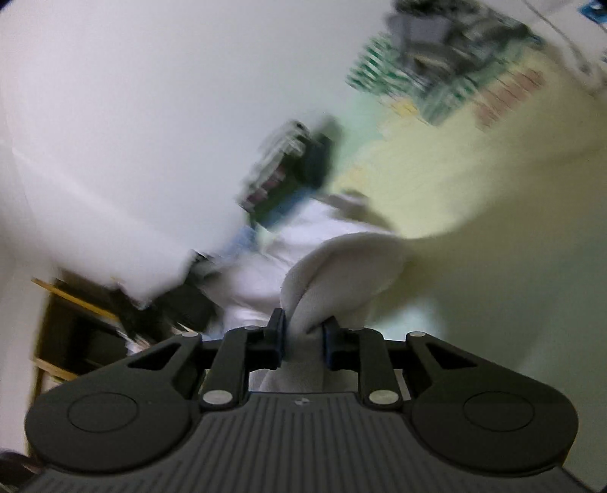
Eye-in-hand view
The camera sees the surface at (350, 334) at a depth of 9.7 cm.
Comparing the surface at (364, 83) with the surface at (78, 208), the nearer to the camera is the surface at (364, 83).
The distance between the lens and the surface at (366, 188) is 43.3 cm.
The 3D distance between the surface at (78, 208) and the surface at (361, 245) comes to 147.8 cm.
